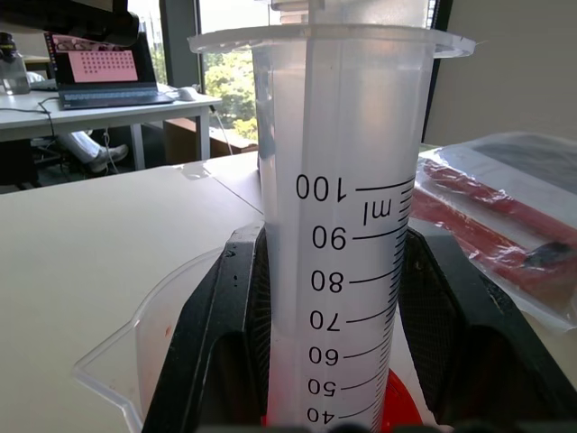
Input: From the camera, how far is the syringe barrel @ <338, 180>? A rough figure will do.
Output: 68mm.
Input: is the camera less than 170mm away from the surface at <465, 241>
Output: nope
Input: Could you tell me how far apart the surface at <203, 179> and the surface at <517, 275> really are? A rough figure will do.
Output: Somewhere around 405mm.
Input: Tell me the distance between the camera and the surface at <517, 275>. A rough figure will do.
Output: Roughly 278mm from the viewpoint.
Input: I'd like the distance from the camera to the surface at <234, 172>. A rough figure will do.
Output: Maybe 556mm.
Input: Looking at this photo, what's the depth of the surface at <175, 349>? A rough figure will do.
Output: 59mm from the camera.
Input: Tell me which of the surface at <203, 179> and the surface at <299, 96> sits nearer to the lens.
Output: I'd say the surface at <299, 96>.
